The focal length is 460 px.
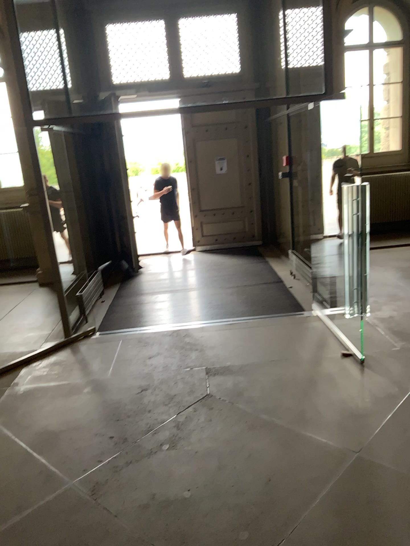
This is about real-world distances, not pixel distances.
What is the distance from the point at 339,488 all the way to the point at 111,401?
6.28ft

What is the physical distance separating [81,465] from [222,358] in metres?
1.70

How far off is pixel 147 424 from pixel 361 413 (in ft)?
5.03

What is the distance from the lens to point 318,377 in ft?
12.4

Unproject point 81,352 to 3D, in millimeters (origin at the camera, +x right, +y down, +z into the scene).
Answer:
(-1290, 834, 4711)

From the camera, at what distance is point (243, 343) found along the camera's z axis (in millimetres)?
4582

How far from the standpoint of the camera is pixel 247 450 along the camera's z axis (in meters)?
2.95

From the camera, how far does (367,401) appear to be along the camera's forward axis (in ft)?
11.1

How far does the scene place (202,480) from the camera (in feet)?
8.91

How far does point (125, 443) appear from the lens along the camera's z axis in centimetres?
313

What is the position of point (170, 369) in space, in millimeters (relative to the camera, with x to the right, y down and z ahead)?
(-319, 892, 4156)

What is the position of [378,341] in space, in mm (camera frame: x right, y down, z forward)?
(1657, 673, 4383)

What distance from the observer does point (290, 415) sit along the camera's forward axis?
3.28m

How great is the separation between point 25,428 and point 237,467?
1670mm

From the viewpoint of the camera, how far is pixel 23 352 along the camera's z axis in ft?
15.4

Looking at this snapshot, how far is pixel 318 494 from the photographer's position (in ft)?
8.27

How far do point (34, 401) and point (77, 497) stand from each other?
135 centimetres
